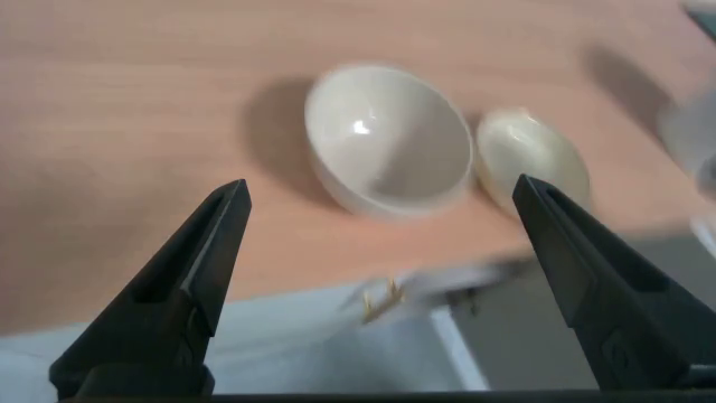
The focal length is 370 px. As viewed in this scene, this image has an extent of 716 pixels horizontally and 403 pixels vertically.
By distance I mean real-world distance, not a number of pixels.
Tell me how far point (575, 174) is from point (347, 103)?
28.3 cm

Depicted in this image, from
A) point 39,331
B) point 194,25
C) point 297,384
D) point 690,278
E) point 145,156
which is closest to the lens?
point 39,331

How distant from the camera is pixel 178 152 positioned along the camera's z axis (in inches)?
11.45

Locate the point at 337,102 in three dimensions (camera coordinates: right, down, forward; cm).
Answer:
(-1.7, -8.7, 30.5)

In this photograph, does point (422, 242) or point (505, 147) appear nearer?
point (422, 242)

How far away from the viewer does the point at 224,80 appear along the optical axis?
347mm

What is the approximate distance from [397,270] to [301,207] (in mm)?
93

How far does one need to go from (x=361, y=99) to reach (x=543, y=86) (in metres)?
0.350

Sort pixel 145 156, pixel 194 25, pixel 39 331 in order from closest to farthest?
pixel 39 331 → pixel 145 156 → pixel 194 25

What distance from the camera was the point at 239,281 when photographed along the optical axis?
25.3 cm

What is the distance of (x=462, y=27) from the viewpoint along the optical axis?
55.1cm

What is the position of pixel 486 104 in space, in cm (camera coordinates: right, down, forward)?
(16.2, -12.7, 45.7)

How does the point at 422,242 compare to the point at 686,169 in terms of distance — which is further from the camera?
the point at 686,169

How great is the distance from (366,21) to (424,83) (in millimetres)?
213

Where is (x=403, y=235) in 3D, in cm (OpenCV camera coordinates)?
(4.0, 2.5, 31.4)

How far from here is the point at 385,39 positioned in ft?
1.531

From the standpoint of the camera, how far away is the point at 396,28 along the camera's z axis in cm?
49.0

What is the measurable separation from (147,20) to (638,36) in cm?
93.4

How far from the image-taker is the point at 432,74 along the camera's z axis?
0.457 m

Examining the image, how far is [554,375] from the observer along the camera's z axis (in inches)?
30.16

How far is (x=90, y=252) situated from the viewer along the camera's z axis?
23.4 centimetres

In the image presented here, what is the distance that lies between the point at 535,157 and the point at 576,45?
0.367m

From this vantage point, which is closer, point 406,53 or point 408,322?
point 406,53
